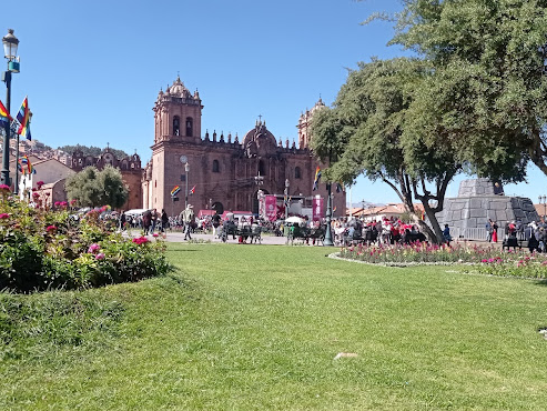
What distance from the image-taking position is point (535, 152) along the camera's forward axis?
9166mm

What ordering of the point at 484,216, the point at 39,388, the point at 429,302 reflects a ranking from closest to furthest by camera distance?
the point at 39,388 → the point at 429,302 → the point at 484,216

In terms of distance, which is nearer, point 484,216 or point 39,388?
point 39,388

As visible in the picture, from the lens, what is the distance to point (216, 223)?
1273 inches

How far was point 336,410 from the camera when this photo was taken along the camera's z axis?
3361mm

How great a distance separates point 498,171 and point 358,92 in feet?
21.6

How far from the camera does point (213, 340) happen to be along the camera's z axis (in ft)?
15.8

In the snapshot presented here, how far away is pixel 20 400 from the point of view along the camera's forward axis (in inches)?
129

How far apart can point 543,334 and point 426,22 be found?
19.0 ft

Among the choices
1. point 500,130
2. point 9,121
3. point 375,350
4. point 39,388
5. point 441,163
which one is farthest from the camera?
point 441,163

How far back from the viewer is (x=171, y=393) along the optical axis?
3.50 meters

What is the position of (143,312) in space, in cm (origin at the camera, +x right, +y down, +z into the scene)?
(-127, 104, 519)

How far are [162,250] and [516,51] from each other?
5694 millimetres

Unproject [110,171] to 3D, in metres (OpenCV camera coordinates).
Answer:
(-15.60, -3.24, 50.80)

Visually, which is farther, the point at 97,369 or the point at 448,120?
the point at 448,120

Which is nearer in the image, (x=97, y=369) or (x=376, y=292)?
(x=97, y=369)

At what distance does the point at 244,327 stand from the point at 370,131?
15.7 meters

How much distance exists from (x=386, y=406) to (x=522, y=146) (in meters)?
7.33

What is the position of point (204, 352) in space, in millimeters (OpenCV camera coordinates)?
(-571, 1218, 4433)

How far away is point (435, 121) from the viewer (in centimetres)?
926

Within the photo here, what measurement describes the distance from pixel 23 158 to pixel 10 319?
3080 centimetres

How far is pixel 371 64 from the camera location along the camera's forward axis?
75.2 feet

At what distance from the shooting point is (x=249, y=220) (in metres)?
37.3
